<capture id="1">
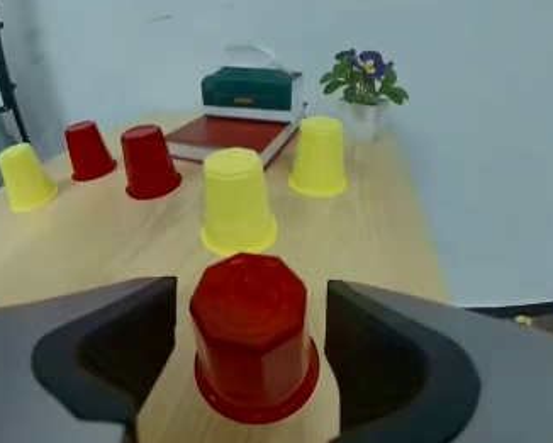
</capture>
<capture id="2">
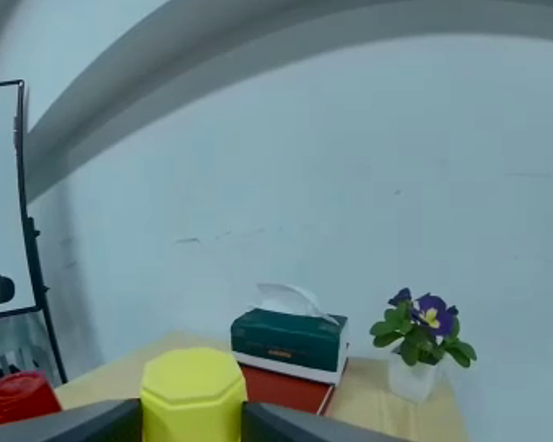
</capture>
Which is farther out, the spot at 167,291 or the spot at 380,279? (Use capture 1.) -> spot at 380,279
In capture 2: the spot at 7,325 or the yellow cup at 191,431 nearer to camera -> yellow cup at 191,431
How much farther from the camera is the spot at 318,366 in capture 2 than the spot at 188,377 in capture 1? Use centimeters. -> 13.7
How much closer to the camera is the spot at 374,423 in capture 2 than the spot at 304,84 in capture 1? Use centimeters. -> 24.0
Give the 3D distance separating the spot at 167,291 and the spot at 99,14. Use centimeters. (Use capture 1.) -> 79.8
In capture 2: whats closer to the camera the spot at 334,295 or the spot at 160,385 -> spot at 160,385
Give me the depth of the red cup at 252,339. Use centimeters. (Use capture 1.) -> 9.2
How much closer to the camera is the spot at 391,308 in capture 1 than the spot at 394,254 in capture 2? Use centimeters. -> 35.5
